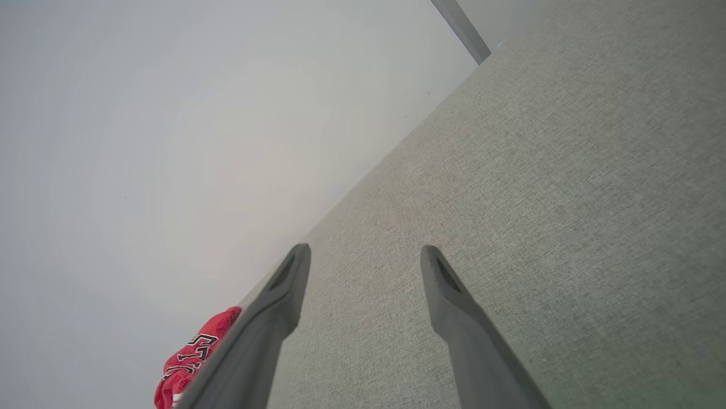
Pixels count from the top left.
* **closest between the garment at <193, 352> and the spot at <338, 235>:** The spot at <338, 235>.
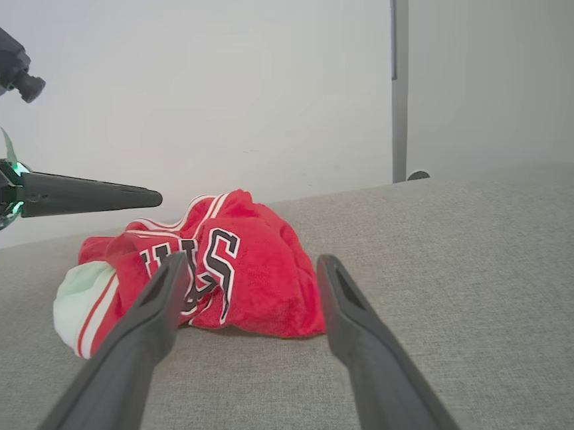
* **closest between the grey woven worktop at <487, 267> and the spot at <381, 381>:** The spot at <381, 381>.
